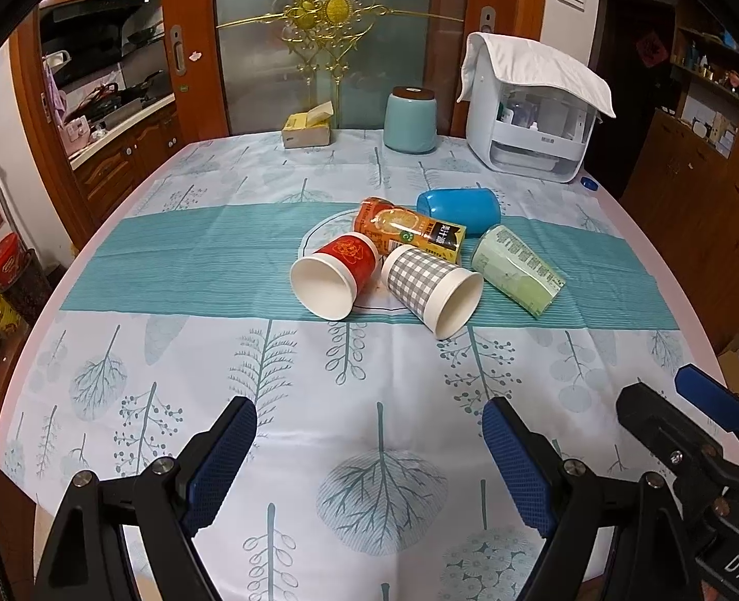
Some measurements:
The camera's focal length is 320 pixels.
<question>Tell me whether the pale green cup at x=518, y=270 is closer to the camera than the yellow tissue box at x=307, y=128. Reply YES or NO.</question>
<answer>YES</answer>
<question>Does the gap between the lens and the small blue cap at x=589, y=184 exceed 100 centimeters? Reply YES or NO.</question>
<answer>NO</answer>
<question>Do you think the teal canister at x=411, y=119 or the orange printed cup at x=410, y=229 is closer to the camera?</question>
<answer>Closer: the orange printed cup</answer>
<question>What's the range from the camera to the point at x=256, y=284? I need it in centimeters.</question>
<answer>The camera is 35.0 centimeters from the point at x=256, y=284.</answer>
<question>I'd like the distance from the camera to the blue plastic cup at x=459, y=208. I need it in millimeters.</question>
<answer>Looks like 383 millimeters.</answer>
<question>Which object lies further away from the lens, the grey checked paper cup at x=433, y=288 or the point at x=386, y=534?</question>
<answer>That's the grey checked paper cup at x=433, y=288.</answer>
